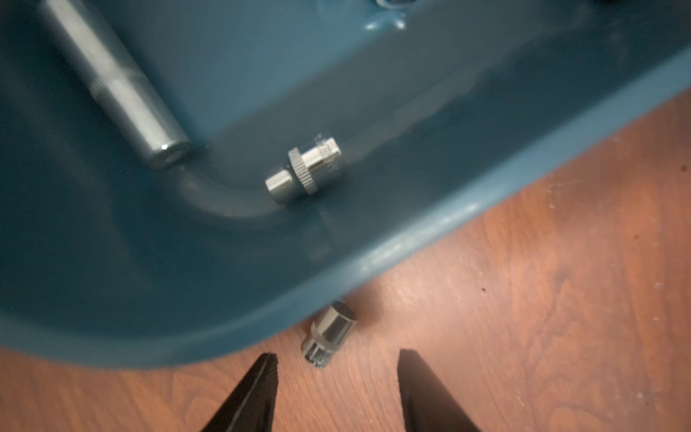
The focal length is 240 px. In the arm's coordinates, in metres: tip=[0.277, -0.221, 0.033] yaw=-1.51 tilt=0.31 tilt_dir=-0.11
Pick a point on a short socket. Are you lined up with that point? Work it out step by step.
Short socket: pixel (332, 327)
Where the gripper would land: (340, 344)
Error right in the picture ≈ -0.004 m
Error up in the picture ≈ 0.006 m
Picture right, in the arm's axes = (cos(yaw), sin(yaw)) = (cos(-1.51), sin(-1.51)) = (0.061, -0.998)
Picture up, in the arm's axes = (-sin(yaw), cos(yaw)) = (0.998, 0.061)
Move = error right · picture right + error up · picture up = -0.004 · (0.061, -0.998) + 0.006 · (0.998, 0.061) = (0.006, 0.004) m
Target = tip + move = (0.277, -0.221) + (0.006, 0.004) = (0.283, -0.217) m
Distance to move = √(0.006² + 0.004²) = 0.007 m
Lined up (within 0.02 m)? 0.007 < 0.02, so yes
